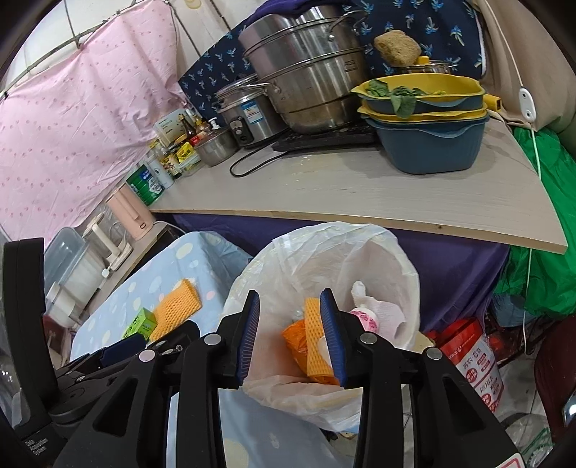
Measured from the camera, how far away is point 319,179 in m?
0.416

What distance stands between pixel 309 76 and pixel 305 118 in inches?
4.36

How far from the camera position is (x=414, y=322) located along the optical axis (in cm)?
17.7

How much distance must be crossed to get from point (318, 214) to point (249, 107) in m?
0.518

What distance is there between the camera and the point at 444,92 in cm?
28.7

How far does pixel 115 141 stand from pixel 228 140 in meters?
0.652

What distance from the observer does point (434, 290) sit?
18.12 inches

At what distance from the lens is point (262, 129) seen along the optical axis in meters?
0.685

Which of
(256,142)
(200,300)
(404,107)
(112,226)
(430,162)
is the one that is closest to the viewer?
(404,107)

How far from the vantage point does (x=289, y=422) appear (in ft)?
0.663

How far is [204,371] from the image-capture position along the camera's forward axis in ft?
0.199

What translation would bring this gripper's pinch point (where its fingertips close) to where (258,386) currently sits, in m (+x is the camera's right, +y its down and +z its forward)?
(-0.033, 0.115, 0.068)

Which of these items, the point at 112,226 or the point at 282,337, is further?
the point at 112,226

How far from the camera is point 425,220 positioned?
0.245 metres

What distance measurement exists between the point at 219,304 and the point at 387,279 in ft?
0.870

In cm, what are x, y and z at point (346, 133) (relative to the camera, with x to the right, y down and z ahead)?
(12.2, -23.3, 42.6)

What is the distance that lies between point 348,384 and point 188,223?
0.985 metres

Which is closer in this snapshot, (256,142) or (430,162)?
(430,162)

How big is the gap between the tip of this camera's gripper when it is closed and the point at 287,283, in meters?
0.238

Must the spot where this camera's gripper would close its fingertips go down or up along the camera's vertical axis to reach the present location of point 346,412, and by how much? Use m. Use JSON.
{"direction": "down", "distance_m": 0.161}

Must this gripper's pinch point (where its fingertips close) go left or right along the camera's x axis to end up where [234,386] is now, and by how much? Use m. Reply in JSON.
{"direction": "left", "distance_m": 0.021}

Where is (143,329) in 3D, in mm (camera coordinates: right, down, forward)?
(-265, 159, 319)

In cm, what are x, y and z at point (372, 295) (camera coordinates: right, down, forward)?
(14.0, 9.0, 35.5)

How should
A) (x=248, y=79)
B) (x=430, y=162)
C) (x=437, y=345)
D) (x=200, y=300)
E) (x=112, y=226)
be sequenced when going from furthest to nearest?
1. (x=112, y=226)
2. (x=248, y=79)
3. (x=437, y=345)
4. (x=200, y=300)
5. (x=430, y=162)

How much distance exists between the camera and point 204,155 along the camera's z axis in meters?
0.813

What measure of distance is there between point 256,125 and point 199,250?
1.508 ft

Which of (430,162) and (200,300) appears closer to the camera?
(430,162)
